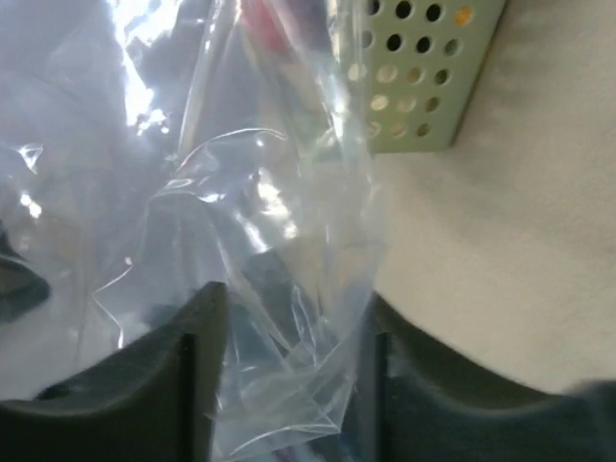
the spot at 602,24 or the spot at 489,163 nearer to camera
spot at 602,24
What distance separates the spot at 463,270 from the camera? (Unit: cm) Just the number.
28.2
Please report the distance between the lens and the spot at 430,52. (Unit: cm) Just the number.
24.7
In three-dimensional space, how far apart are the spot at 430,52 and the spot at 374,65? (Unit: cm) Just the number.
2.8
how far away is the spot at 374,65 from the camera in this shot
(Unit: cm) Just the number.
24.2
